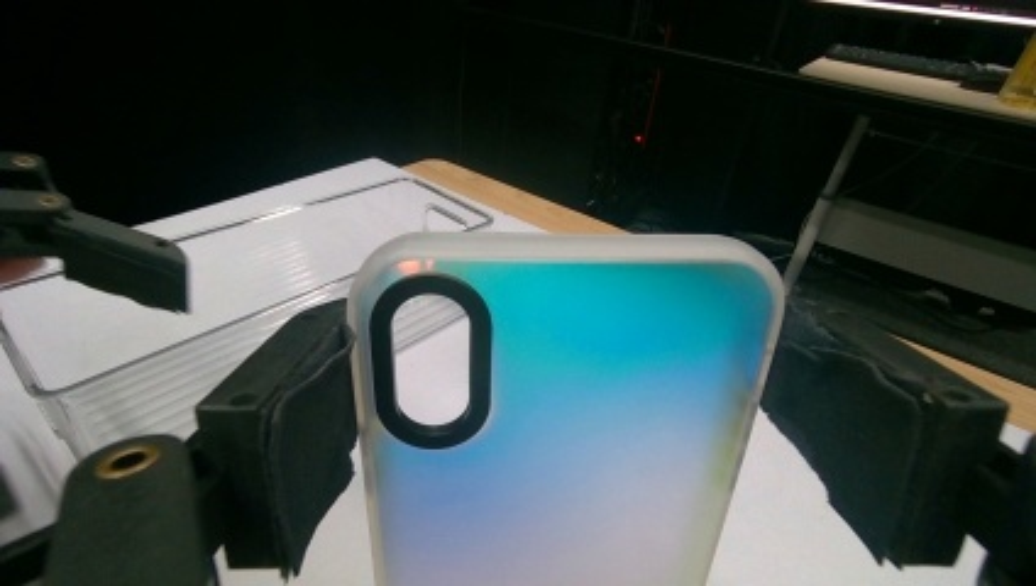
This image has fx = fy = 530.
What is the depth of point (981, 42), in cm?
122.1
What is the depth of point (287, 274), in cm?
40.5
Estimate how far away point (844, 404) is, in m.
0.077
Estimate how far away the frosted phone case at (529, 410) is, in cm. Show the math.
Real size ≈ 6.6 cm
Opposite edges: (357, 410), (753, 410)
Apparent size = 753 - 357 = 396 px
Depth = focal length * real size / apparent size = 530 * 6.6 / 396 = 8.8 cm
